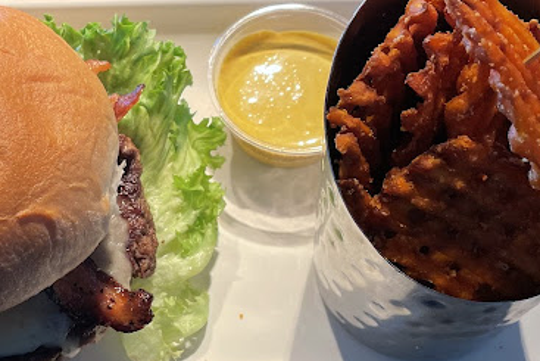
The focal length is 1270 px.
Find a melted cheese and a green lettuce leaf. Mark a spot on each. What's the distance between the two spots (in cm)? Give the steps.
Melted cheese: at (12, 323), depth ≈ 46.4 cm
Green lettuce leaf: at (164, 179), depth ≈ 51.5 cm
Offset in the image plane ≈ 7.7 cm
Depth offset = 51.5 - 46.4 = 5.1 cm
Straight-line distance = sqrt(offset in the image plane^2 + depth offset^2) = sqrt(7.7^2 + 5.1^2) = 9.2 cm
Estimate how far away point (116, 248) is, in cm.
47.7
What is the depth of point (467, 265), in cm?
41.3
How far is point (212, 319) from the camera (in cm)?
49.4
